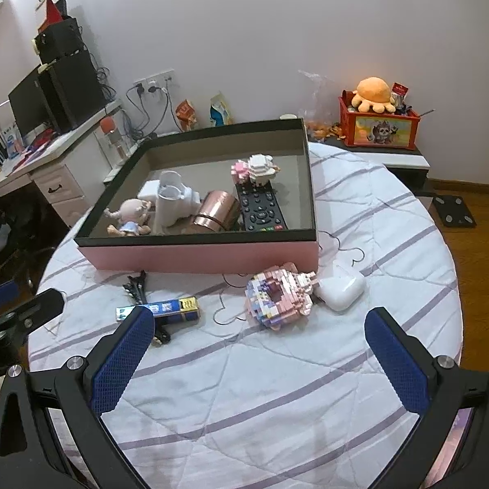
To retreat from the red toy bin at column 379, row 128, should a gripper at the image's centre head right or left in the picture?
left
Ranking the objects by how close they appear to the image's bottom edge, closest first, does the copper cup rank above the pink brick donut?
no
